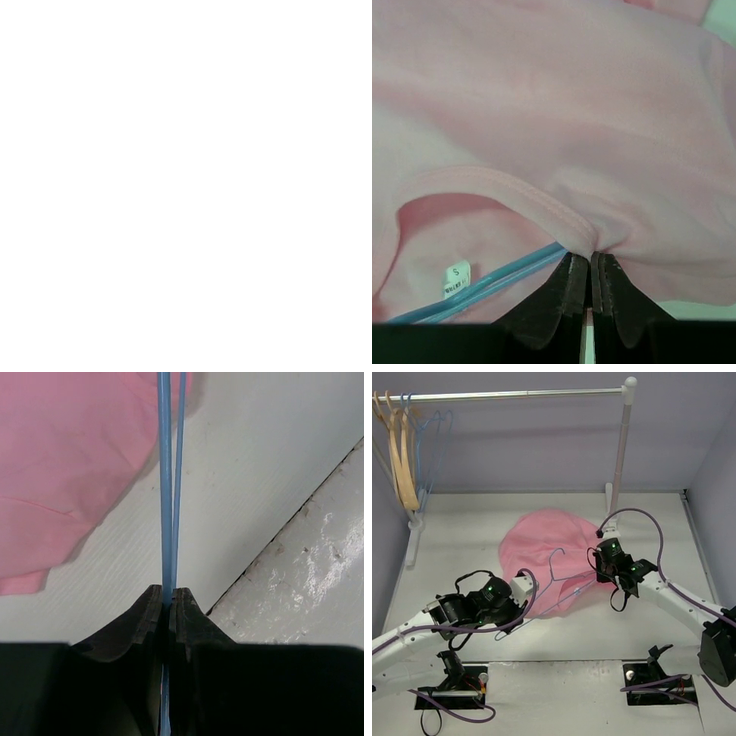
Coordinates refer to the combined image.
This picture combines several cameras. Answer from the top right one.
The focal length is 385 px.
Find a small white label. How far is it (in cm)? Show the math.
Position in the image: (454, 278)
Edge pixels: (448, 268), (461, 290)
Span in pixels = √((461 − 448)² + (290 − 268)²) = 26 px
Physical span ≈ 1.6 cm
Depth = focal length × physical span / span in pixels = 385 × 1.6 / 26 = 23.7 cm
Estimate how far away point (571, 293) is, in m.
0.097
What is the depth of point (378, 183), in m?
0.240
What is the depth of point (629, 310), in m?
0.085
